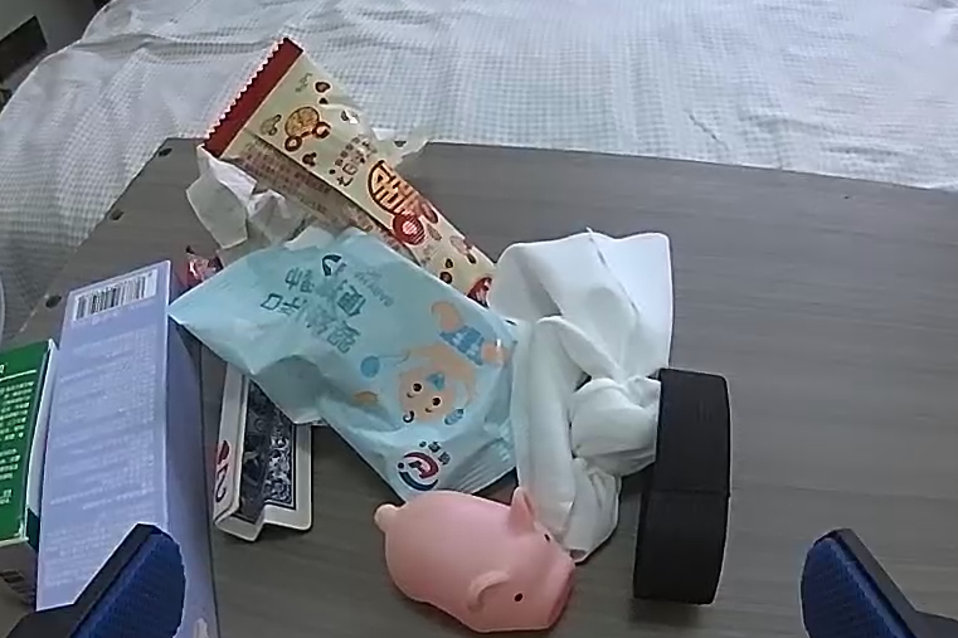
- Is the strip of image to the left of the black roll wider than the strip to its right?
(A) yes
(B) no
- (A) yes
- If I want a cropped picture showing the snack wrapper without the black roll, should I cut from the right or left side?
(A) right
(B) left
- (A) right
- Viewing this photo on a small screen that starts at the top and scrolls down, which of the blue wipes pack or the pink toy pig comes into view first?
(A) the pink toy pig
(B) the blue wipes pack
- (B) the blue wipes pack
